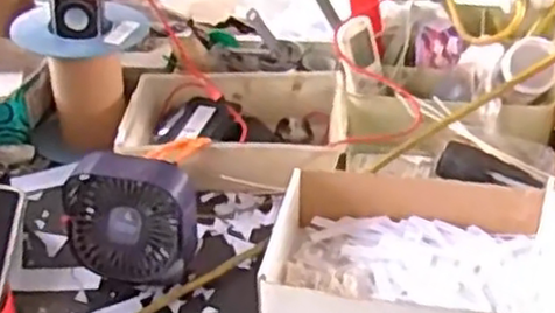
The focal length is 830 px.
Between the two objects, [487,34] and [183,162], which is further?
[487,34]

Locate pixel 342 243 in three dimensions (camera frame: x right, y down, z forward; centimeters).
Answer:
(5.9, 8.1, 76.2)

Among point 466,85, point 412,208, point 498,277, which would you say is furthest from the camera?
point 466,85

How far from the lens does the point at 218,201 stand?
868 mm

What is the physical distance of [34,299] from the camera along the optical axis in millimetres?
738

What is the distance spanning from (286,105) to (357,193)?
21.2 centimetres

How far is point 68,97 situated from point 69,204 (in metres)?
0.236

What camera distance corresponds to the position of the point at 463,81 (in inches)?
35.66

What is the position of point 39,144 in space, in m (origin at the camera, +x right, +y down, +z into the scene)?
(-0.279, -0.014, 0.956)

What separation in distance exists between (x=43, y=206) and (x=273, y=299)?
32.7 centimetres

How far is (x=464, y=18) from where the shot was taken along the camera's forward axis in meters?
0.997

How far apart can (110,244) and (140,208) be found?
0.046m

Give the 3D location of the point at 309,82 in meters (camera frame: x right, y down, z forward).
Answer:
(0.037, -0.086, 0.986)

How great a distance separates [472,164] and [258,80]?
0.299 m

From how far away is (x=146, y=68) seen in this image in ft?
3.183

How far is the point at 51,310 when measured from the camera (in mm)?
740

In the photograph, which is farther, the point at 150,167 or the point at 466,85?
the point at 466,85

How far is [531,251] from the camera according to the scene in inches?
29.29

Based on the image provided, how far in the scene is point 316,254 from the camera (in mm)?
760

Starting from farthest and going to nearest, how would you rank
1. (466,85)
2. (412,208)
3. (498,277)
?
(466,85), (412,208), (498,277)

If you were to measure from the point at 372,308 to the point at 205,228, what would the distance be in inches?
9.12

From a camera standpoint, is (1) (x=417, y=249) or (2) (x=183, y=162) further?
(2) (x=183, y=162)

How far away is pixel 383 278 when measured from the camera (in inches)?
27.86
